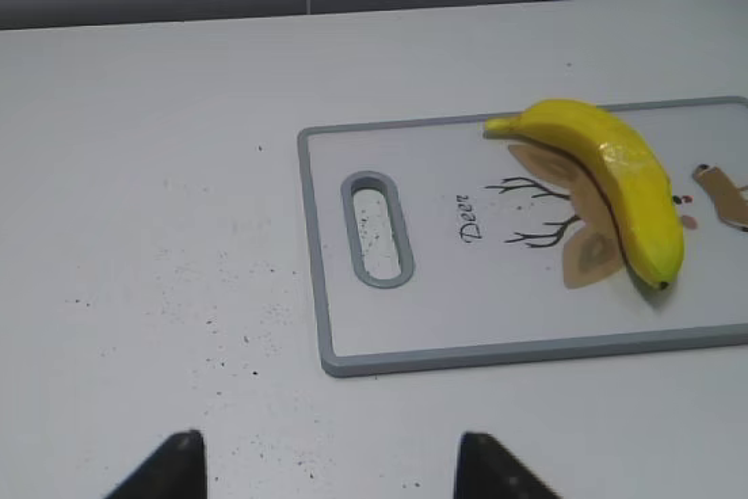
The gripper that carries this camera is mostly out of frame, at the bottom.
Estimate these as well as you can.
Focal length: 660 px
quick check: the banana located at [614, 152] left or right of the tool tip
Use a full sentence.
The side of the gripper that the banana located at [614, 152] is on is the right.

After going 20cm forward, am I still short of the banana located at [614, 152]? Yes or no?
yes

